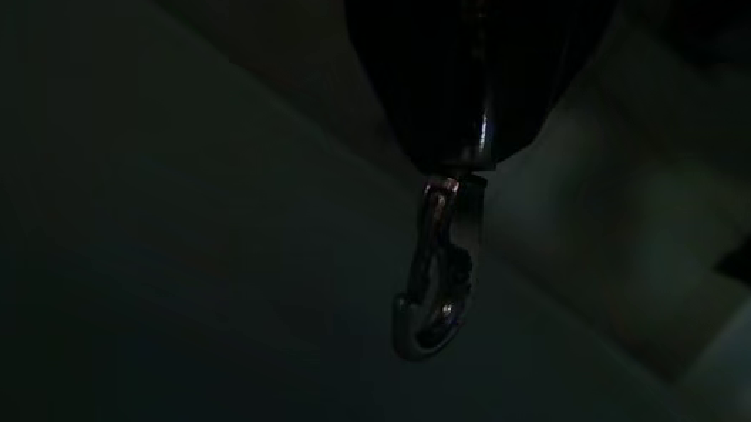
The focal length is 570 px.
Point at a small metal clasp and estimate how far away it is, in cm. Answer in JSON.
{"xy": [438, 284], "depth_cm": 9.9}
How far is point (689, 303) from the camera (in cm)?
89.5
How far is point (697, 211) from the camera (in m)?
0.854
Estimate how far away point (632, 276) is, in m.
0.870
